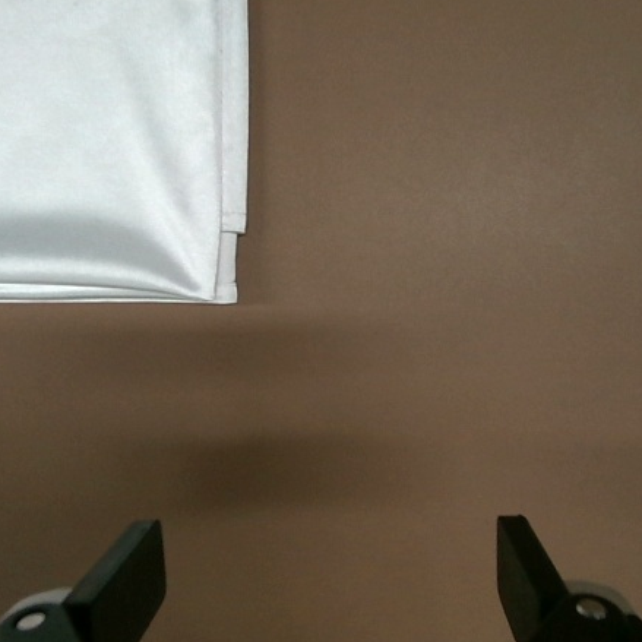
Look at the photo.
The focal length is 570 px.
wrist frame vert delta from the tool axis to the shiny white cloth located at [75, 97]: 16.1 centimeters up
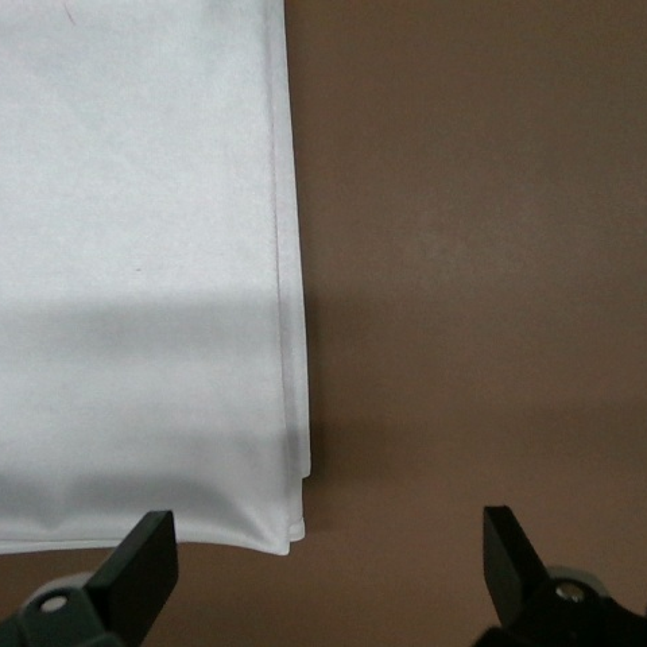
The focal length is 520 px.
wrist frame vert delta from the tool axis to the shiny white cloth located at [117, 336]: 3.9 centimeters up
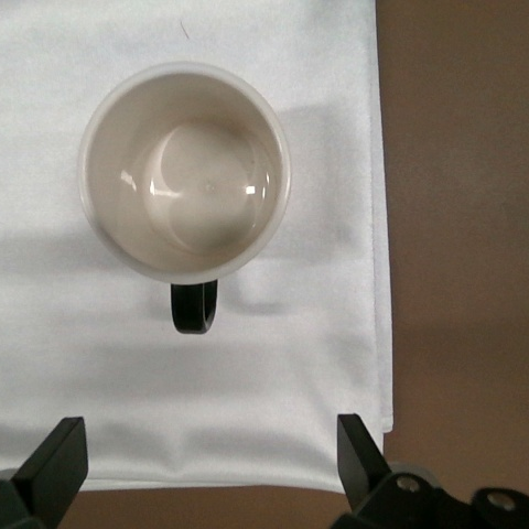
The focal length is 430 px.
wrist frame vert delta from the tool axis to the shiny white cloth located at [21, 330]: 0.3 centimeters up
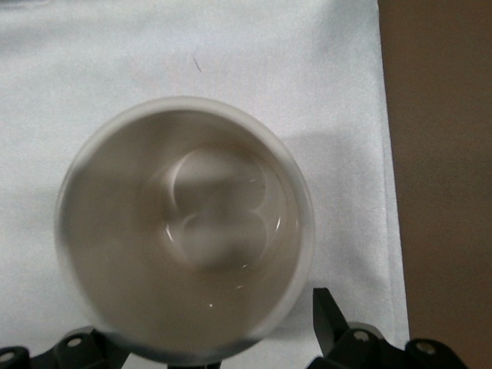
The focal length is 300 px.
wrist frame vert delta from the tool axis to the cup located at [185, 222]: 3.3 centimeters up
